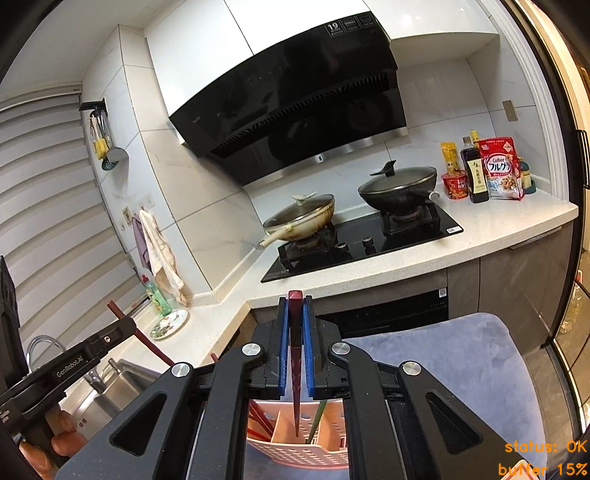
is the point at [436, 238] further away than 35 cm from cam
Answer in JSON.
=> {"answer": true}
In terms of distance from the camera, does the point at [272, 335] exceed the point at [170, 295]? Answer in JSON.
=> {"answer": false}
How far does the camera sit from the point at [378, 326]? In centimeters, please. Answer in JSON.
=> {"answer_cm": 71.2}
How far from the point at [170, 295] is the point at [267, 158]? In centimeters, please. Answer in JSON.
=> {"answer_cm": 80.2}
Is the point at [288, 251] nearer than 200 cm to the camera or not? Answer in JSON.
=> {"answer": true}
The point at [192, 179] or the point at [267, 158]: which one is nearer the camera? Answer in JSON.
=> {"answer": "point at [192, 179]"}
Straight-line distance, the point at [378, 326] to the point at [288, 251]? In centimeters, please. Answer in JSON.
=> {"answer_cm": 49.9}
